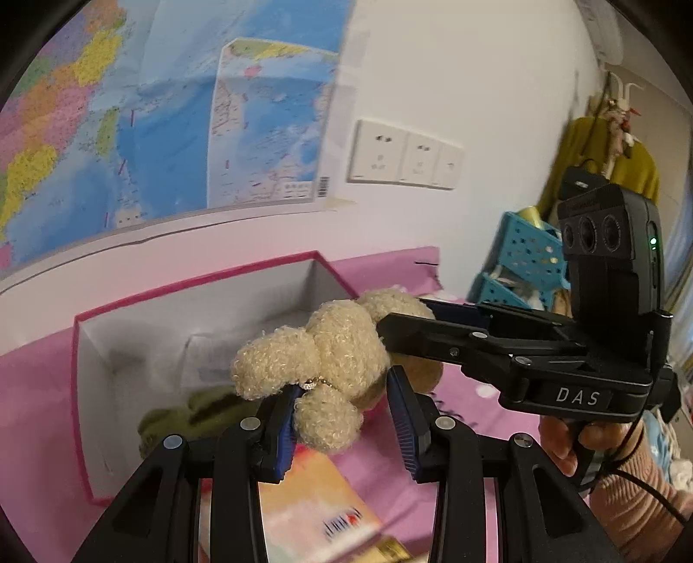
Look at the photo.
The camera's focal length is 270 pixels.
The distance between the lens and the cream plush bear near x=334, y=355 is 11.0 cm.
Compared with the orange-pink booklet near x=312, y=507, the blue perforated basket near x=529, y=256 is farther from the lens by 48.6 cm.
The depth of the pink box near x=195, y=295 is 24.0 cm.
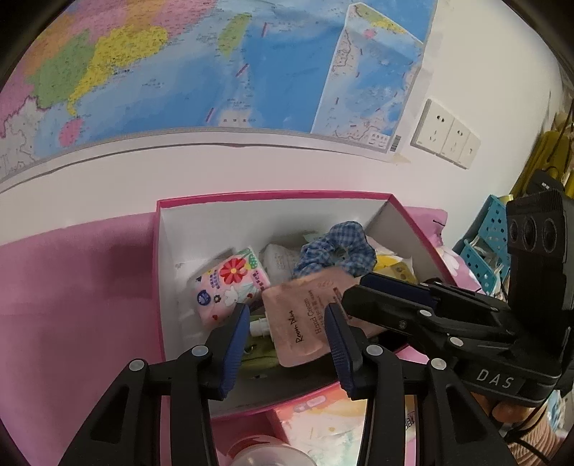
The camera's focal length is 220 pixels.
The distance between the lens and the pink-rimmed box near x=272, y=195 is 21.4 cm.
Compared with the hand cream pouch near x=301, y=322, the flowered tissue pack near x=229, y=286 is farther from the lens by 5.7 cm.
The depth of the wall map near x=215, y=72 is 14.6 cm.
